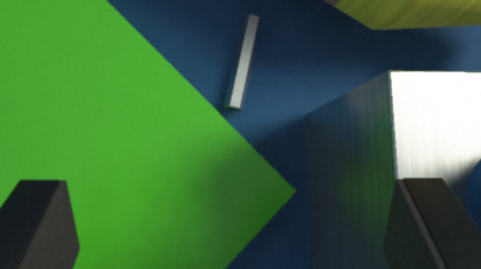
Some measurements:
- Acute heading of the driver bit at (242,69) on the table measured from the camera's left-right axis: 78°
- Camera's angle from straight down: 12°
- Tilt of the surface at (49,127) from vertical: 90°
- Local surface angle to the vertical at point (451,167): 90°
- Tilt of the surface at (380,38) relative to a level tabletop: 0°
